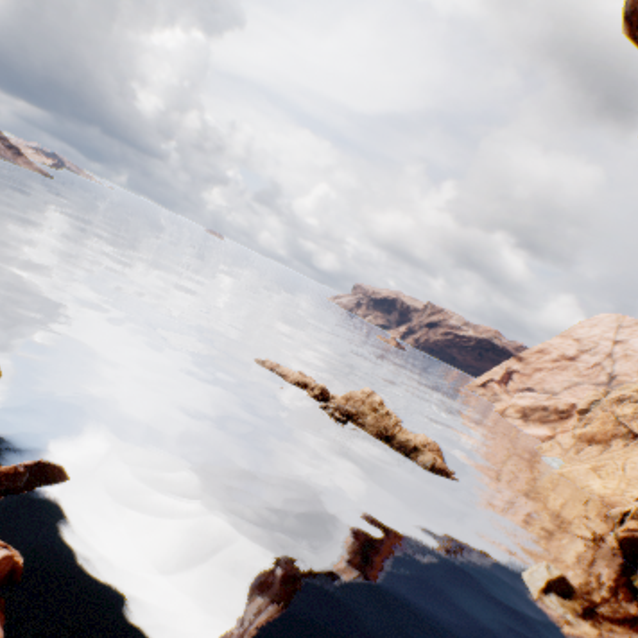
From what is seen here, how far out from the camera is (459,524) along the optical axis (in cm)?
3112

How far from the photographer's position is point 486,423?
272 feet

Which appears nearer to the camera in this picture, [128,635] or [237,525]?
[128,635]

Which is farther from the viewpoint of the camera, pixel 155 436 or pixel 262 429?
pixel 262 429

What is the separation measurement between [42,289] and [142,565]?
88.9 ft

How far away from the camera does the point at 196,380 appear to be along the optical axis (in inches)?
1291

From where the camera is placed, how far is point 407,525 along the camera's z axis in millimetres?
26852

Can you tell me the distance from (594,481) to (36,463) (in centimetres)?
6540

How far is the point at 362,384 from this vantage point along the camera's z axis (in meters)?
63.0

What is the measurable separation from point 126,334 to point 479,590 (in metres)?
24.3

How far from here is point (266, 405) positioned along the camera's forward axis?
3501 cm

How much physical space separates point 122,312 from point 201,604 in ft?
99.1

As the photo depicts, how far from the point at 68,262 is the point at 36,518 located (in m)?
40.0

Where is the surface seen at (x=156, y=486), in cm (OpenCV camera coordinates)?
(-549, 568, 1825)

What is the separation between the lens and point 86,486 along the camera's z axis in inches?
631

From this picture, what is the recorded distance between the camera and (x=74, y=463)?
16.9m

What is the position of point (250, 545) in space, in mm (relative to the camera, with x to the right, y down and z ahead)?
(-2247, 7338, 17658)

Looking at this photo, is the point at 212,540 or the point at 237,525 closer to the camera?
the point at 212,540

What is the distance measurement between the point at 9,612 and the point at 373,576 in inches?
519

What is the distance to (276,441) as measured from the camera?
2937 cm

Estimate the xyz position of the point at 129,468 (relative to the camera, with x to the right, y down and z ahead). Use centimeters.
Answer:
(-650, 515, 1847)

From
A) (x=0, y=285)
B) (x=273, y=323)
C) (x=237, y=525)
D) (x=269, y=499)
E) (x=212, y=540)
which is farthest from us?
(x=273, y=323)

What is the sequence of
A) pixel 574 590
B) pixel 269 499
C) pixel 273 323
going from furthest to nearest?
pixel 273 323, pixel 574 590, pixel 269 499
